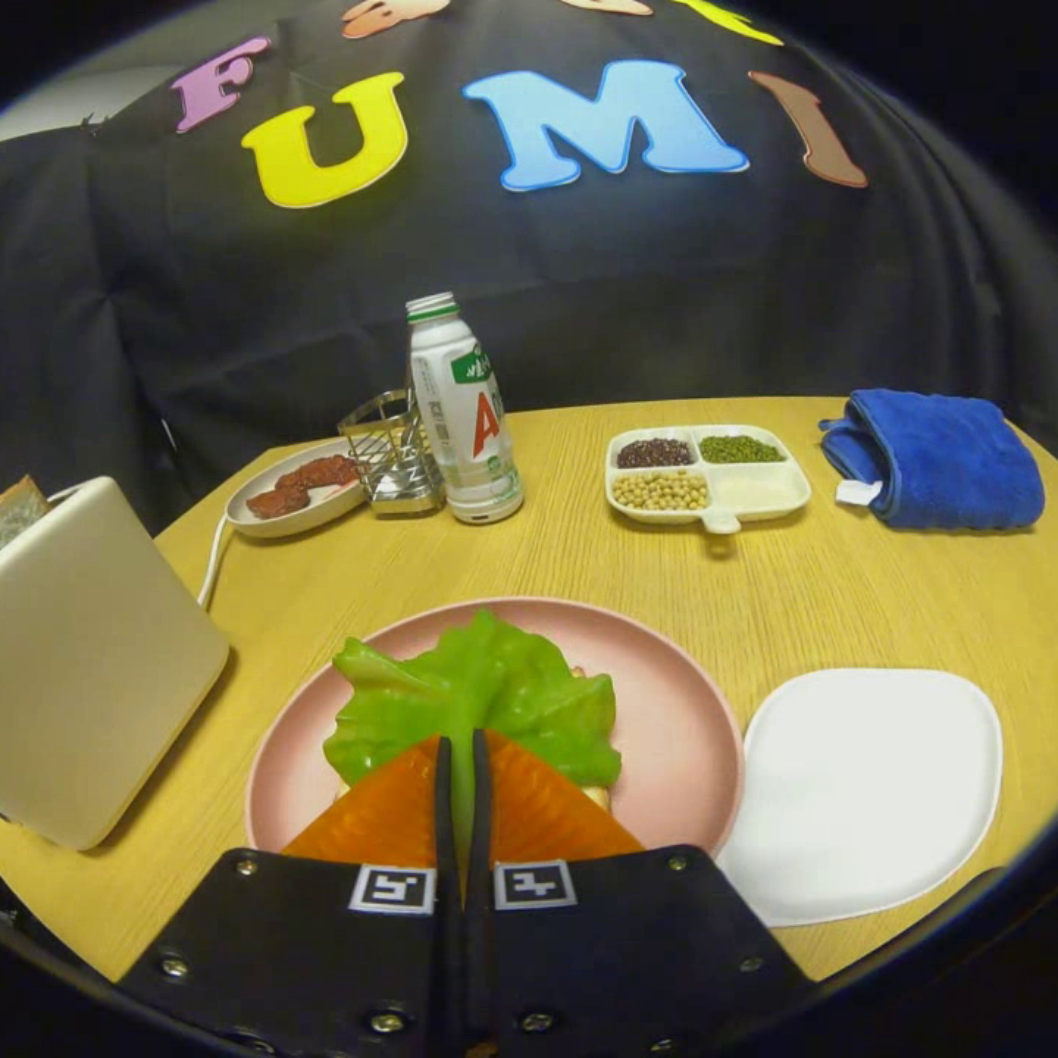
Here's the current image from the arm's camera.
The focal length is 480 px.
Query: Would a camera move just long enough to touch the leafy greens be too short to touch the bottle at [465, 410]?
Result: yes
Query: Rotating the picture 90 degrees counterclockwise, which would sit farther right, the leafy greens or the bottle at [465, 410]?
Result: the leafy greens
